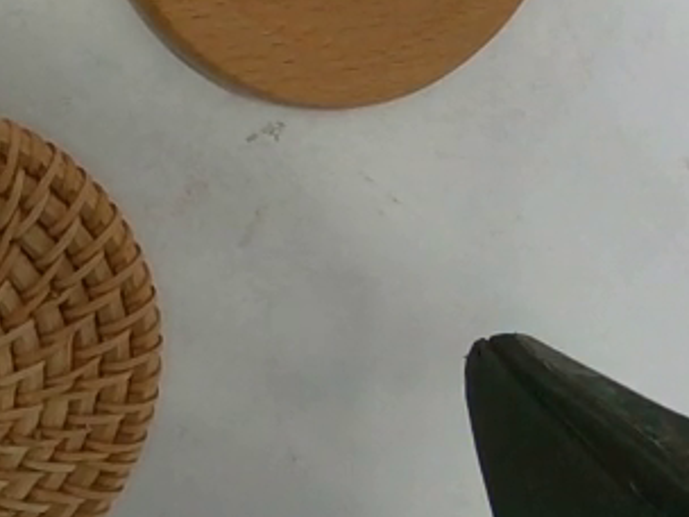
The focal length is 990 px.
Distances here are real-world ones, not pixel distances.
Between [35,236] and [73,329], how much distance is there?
0.056 ft

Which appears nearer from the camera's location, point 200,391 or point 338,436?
point 200,391

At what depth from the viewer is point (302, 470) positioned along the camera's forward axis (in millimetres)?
201

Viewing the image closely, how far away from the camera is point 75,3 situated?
14.7 centimetres

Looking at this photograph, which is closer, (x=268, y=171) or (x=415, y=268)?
(x=268, y=171)

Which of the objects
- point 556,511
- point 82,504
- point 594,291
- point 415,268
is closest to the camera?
point 556,511

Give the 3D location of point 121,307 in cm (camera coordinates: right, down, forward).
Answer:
(-3.7, 0.8, 15.8)

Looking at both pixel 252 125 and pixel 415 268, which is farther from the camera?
pixel 415 268

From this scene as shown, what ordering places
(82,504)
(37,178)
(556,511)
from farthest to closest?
(82,504), (37,178), (556,511)

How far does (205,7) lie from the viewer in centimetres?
15.1

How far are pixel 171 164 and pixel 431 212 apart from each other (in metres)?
0.056

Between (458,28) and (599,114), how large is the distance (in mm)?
47

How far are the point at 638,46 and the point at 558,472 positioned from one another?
12.0 cm

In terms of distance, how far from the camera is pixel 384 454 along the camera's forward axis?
211 millimetres

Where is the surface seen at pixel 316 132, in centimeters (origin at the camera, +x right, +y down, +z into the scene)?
(-0.6, -2.3, 17.7)

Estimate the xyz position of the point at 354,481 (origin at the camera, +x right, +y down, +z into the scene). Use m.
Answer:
(0.001, 0.046, 0.209)

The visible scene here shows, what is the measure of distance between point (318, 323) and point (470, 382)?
0.147 feet

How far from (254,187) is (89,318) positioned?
0.039m

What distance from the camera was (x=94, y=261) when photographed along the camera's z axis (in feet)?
0.498

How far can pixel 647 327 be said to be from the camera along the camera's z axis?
23.8 centimetres

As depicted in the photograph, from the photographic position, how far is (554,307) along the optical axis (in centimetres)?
22.2

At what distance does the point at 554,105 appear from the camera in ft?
0.665

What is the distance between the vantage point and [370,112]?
0.595 feet
